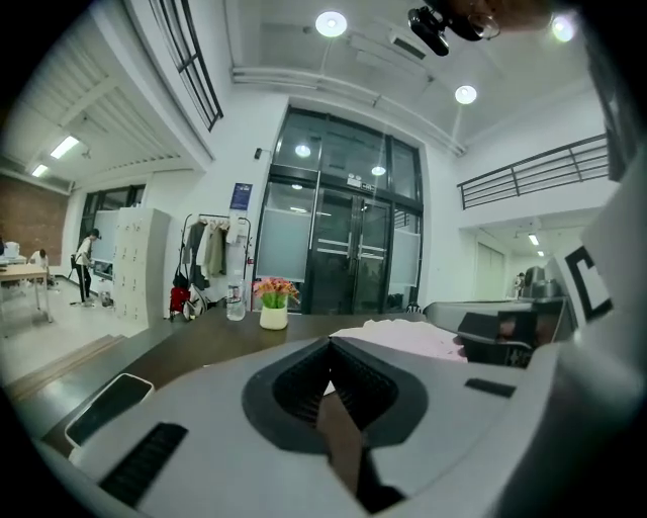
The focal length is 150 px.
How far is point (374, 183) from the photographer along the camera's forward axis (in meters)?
3.06

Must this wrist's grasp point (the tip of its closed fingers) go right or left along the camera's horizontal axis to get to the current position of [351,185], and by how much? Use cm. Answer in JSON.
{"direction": "right", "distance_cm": 48.2}

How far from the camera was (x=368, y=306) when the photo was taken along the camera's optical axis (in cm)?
295.8

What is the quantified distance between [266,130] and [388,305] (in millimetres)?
4281

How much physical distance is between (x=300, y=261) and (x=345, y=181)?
1751 millimetres

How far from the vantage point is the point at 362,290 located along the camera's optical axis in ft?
9.59

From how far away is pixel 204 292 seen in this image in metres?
1.91

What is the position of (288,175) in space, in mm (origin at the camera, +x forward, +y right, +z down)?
(2533, -680, -1553)

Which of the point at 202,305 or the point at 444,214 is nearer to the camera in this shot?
the point at 202,305

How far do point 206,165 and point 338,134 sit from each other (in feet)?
9.10

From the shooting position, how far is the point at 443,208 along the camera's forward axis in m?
3.08

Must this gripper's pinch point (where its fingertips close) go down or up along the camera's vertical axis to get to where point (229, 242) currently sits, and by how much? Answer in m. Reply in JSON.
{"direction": "up", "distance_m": 0.303}

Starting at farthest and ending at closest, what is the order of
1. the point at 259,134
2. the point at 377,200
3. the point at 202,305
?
the point at 377,200, the point at 259,134, the point at 202,305

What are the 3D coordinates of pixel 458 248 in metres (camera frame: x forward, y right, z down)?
(3.208, 3.402, -0.319)

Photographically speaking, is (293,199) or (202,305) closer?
(202,305)

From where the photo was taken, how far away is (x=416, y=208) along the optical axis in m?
3.17

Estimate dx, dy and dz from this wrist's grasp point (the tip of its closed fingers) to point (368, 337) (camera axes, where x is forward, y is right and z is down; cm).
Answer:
(38.6, 14.1, 21.7)

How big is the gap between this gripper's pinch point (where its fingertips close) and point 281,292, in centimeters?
47.5

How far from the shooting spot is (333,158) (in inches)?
112.07

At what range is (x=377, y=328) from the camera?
0.61 m

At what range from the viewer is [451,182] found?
3193mm

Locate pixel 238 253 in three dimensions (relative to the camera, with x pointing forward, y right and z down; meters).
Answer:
(2.127, -1.330, -0.110)

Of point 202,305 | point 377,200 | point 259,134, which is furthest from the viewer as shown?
point 377,200

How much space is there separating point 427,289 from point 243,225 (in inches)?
147.07

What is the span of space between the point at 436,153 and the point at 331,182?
327.1 cm

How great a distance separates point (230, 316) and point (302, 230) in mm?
2307
